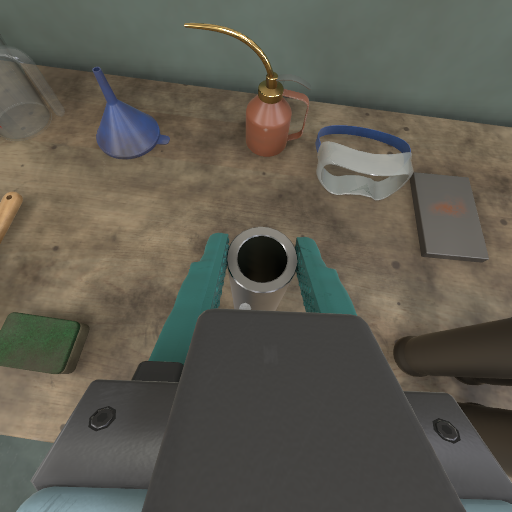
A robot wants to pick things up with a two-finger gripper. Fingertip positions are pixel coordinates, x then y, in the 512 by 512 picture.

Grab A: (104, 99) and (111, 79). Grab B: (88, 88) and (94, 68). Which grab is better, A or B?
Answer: A

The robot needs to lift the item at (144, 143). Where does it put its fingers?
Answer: [[95, 93], [118, 87]]

